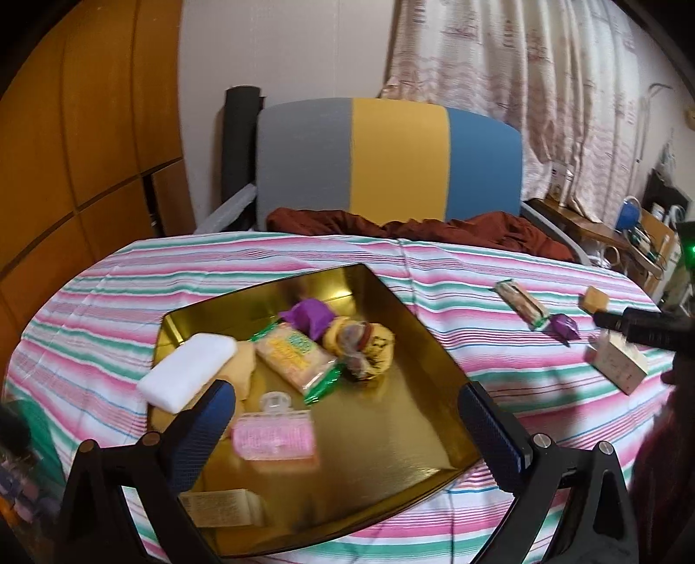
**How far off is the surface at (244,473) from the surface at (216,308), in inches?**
7.8 inches

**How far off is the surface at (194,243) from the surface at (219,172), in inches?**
35.0 inches

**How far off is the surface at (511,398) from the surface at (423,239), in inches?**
14.9 inches

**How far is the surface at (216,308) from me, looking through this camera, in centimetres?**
30.4 centimetres

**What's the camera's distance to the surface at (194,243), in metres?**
0.528 metres

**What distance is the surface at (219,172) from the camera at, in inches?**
45.5 inches

